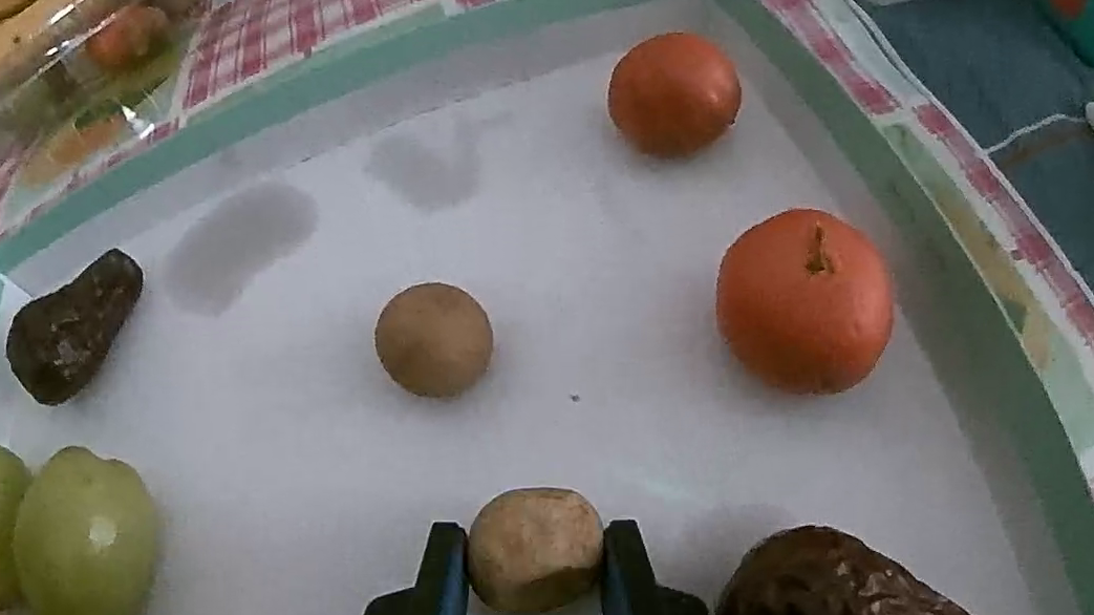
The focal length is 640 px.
Q1. I'd like the distance from the camera to the white tray.
[1] 0.151 m [2] 0.310 m [3] 0.638 m
A1. [1] 0.151 m

Q2. Can I get the width of the small brown kiwi located at column 433, row 335?
[1] 0.027 m [2] 0.045 m
A2. [1] 0.027 m

Q3. The small brown kiwi located at column 433, row 335 — depth?
[1] 0.138 m [2] 0.331 m [3] 0.089 m [4] 0.213 m
A3. [1] 0.138 m

Q4. How far is it from the white tray located at column 299, row 482 over to the small brown kiwi located at column 433, row 335?
[1] 0.014 m [2] 0.027 m [3] 0.101 m [4] 0.052 m
A4. [4] 0.052 m

